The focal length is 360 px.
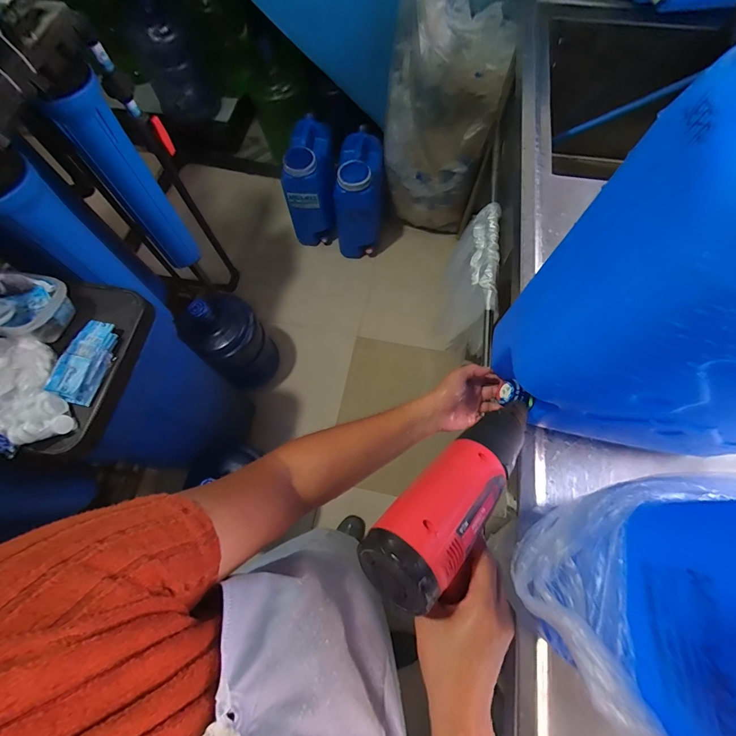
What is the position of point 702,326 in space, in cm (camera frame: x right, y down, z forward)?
(21.0, -2.6, 22.5)

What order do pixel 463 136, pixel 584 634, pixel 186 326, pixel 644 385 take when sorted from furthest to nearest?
1. pixel 463 136
2. pixel 186 326
3. pixel 644 385
4. pixel 584 634

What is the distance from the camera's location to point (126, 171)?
873mm

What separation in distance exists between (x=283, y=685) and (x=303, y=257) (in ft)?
5.588

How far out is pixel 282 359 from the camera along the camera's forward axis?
1.482 meters

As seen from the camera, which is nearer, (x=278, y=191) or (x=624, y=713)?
(x=624, y=713)

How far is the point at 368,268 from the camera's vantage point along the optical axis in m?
1.719

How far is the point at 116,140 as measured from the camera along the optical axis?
800mm

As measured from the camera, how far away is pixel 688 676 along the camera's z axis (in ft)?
0.730

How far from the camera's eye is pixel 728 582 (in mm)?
207

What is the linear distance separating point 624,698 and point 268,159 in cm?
229.2

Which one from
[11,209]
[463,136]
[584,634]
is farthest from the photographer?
[463,136]

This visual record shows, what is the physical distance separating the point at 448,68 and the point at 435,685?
4.587ft

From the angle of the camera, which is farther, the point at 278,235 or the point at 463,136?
the point at 278,235

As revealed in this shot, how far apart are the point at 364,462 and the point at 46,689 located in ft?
1.036

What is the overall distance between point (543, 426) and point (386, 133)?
1.350 m

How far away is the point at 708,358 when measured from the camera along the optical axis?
0.829ft

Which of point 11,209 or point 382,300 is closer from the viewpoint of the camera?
point 11,209

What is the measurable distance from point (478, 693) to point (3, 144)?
100.6 centimetres

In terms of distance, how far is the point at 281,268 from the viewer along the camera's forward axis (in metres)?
1.739

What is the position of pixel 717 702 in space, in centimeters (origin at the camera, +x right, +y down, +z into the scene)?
(19.9, 19.0, 20.4)

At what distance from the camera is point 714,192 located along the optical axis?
0.637 feet

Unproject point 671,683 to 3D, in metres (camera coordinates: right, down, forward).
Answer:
(0.199, 0.206, 0.235)
